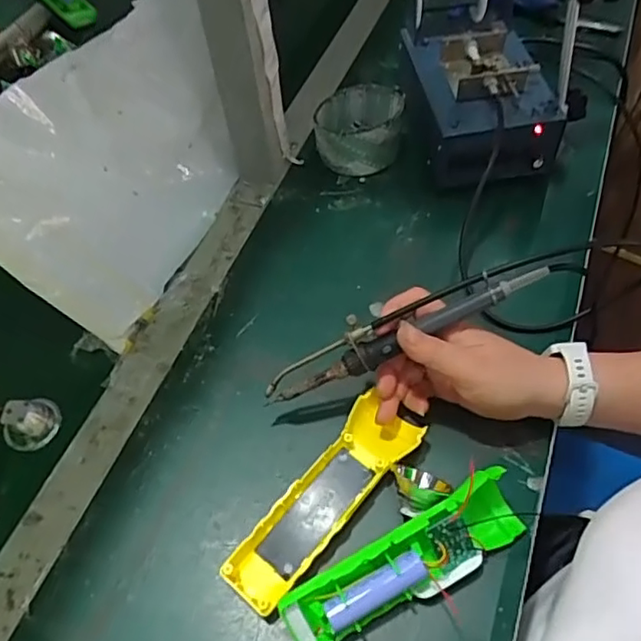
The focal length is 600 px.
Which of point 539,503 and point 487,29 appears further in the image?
point 487,29

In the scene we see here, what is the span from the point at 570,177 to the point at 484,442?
0.29m

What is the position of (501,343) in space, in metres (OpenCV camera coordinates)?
(0.125, 0.016, 0.416)

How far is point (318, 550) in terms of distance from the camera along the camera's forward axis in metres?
0.39

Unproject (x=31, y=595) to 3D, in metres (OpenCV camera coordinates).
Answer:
(-0.192, 0.183, 0.400)

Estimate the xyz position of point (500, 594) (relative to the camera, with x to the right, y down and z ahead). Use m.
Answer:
(0.114, 0.174, 0.382)

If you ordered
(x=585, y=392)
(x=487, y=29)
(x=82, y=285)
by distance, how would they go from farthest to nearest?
(x=487, y=29)
(x=82, y=285)
(x=585, y=392)

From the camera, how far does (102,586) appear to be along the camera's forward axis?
40.2cm

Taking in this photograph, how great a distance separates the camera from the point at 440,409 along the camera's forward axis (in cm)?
45.0

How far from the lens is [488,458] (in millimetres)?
434

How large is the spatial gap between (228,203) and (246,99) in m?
0.10

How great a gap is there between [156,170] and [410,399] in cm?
32.7

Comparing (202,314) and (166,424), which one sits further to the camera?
(202,314)

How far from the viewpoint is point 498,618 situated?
0.38 meters

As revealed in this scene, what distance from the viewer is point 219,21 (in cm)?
47.8

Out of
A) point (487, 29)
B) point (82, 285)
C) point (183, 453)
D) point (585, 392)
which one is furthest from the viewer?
point (487, 29)

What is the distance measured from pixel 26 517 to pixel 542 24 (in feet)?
2.41

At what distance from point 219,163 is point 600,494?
1.837 ft

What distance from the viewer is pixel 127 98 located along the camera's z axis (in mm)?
525

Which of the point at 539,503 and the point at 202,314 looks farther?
the point at 202,314

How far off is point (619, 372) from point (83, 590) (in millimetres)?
395

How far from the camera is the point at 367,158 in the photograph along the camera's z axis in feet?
1.91

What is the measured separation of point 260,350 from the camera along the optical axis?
49.9 centimetres
